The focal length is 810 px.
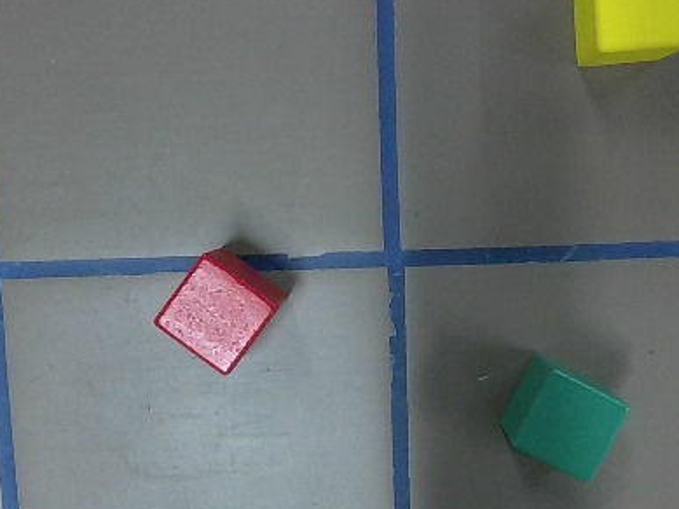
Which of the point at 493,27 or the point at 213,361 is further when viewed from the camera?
the point at 493,27

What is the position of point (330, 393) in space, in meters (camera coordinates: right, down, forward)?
(-0.005, 0.084, 0.483)

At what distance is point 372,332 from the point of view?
479 millimetres

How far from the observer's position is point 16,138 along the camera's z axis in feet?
1.579

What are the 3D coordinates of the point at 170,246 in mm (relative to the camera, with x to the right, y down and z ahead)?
(-99, -4, 482)

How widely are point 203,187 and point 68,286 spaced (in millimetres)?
99

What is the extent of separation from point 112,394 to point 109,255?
0.084m

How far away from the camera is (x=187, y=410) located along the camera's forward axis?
0.488 m

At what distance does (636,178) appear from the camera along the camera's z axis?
0.466m

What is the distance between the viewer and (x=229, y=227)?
1.573 feet

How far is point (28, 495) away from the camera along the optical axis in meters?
0.496

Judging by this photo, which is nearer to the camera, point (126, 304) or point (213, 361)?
point (213, 361)

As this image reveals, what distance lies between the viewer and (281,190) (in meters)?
0.476

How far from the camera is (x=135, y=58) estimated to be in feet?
1.558

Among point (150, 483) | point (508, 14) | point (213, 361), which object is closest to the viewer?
point (213, 361)

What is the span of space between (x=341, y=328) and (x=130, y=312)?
0.411 ft

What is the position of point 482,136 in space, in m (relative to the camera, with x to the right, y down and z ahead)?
(0.083, -0.068, 0.468)

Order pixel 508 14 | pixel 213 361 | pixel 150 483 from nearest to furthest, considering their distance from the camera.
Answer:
1. pixel 213 361
2. pixel 508 14
3. pixel 150 483

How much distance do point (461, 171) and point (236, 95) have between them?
0.137m

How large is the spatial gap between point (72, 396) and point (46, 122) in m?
0.162

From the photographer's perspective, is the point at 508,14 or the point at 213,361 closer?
the point at 213,361

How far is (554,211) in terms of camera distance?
46.9cm

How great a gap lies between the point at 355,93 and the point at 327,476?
229 mm
